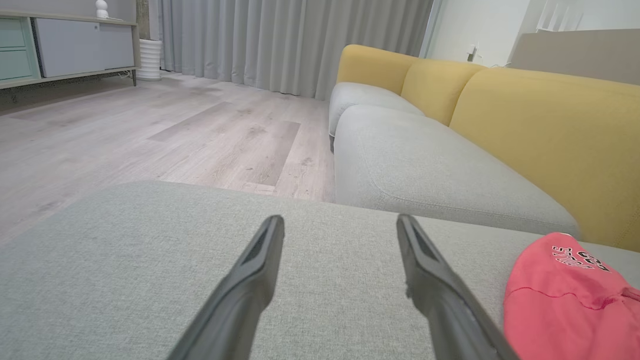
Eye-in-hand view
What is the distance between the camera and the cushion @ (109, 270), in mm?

263

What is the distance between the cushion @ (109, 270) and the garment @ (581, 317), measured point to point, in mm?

427

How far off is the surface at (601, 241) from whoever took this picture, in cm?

63.9

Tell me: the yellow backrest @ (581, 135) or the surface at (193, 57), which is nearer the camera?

yellow backrest @ (581, 135)

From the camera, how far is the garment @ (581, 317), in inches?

9.0

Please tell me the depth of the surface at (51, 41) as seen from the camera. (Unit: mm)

1678

